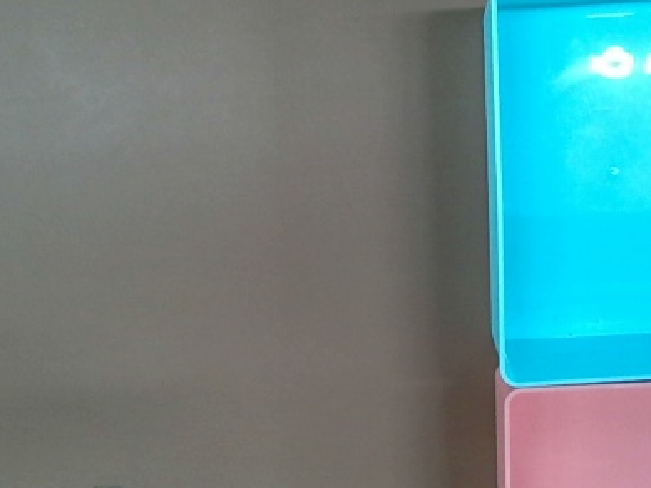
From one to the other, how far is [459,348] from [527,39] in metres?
0.285

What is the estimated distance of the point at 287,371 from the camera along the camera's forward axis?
61.9 cm

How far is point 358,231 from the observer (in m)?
0.597

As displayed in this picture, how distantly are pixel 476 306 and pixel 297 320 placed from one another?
0.168 metres

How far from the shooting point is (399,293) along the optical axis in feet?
1.970

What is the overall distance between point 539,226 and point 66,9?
1.532 ft

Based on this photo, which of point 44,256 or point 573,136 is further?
point 44,256

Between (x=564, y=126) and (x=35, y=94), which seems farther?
(x=35, y=94)

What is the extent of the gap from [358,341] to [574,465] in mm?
240

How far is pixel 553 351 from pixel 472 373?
0.083 meters

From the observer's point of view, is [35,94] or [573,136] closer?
[573,136]

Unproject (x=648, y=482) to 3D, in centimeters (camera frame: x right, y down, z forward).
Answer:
(31.2, 23.0, 59.5)

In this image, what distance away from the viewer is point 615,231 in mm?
575

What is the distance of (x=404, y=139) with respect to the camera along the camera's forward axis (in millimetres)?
583

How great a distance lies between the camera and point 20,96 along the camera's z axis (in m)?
0.610

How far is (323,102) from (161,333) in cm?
26.6

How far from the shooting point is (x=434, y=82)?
57.5cm

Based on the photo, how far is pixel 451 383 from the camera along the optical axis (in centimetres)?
60.6

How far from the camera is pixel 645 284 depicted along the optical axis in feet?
1.896

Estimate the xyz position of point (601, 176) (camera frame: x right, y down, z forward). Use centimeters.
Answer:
(24.8, -6.1, 57.0)

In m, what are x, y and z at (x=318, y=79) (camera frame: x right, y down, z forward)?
(-0.005, -0.146, 0.584)
